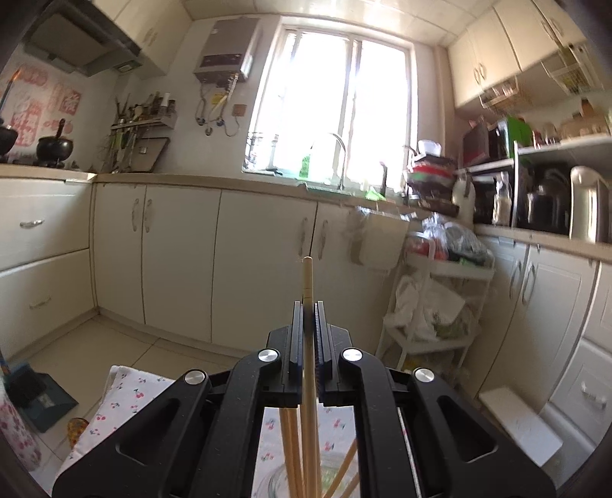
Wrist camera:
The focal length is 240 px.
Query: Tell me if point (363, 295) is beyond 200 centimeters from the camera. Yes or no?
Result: No
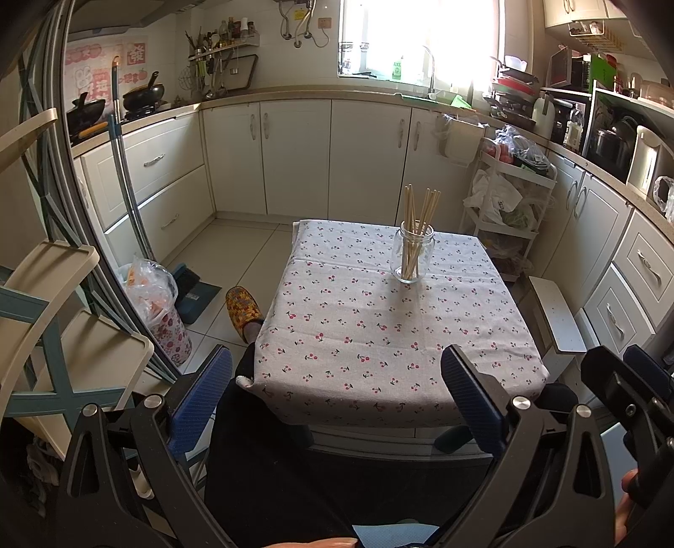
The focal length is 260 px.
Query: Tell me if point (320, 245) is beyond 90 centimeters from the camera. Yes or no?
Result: No
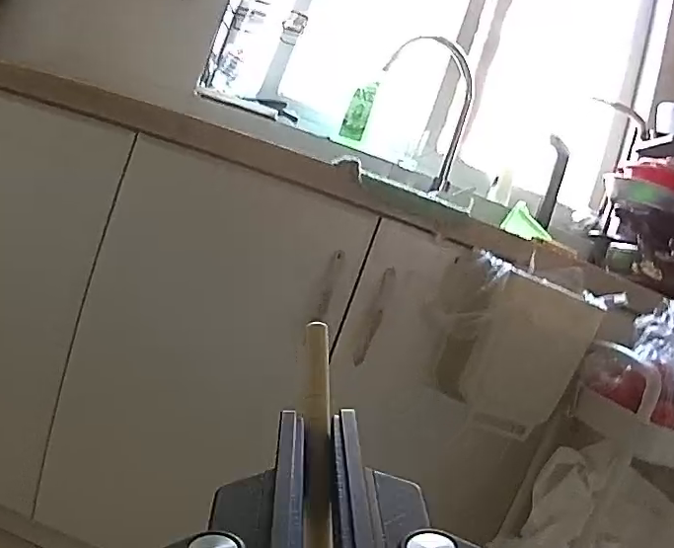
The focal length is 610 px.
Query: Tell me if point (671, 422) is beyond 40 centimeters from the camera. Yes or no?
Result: Yes
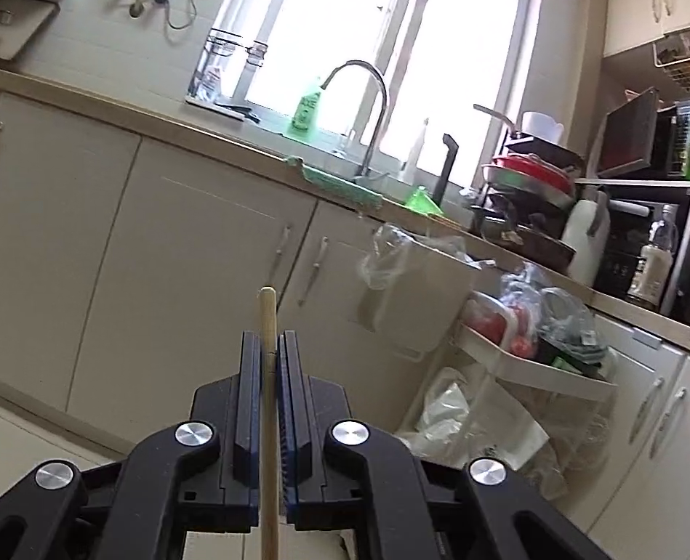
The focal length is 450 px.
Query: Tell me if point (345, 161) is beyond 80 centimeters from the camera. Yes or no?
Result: Yes
